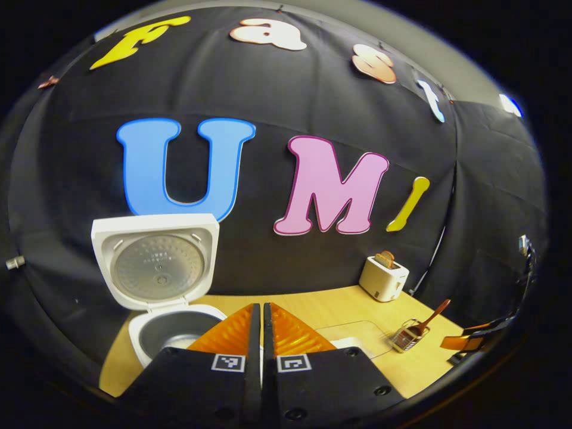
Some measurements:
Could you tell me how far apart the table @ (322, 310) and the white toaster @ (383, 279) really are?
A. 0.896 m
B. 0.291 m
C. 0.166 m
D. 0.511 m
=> B
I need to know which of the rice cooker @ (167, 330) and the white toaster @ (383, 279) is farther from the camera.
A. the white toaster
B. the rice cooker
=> A
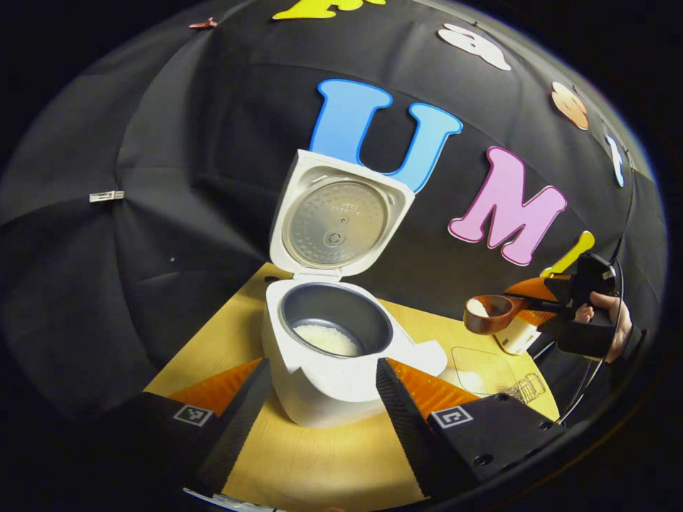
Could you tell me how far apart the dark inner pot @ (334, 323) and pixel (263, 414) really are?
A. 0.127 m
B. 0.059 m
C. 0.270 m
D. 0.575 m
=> C
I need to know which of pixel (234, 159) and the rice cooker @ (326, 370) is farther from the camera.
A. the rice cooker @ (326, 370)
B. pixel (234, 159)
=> B
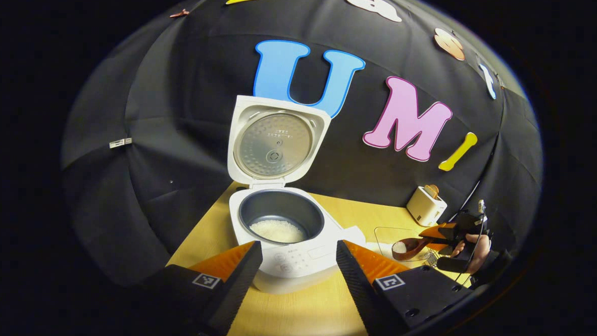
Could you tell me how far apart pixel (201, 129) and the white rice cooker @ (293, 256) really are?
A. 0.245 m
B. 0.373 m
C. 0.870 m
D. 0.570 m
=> D
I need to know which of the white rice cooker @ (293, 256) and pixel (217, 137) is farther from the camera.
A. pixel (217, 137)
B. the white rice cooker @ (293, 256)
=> A
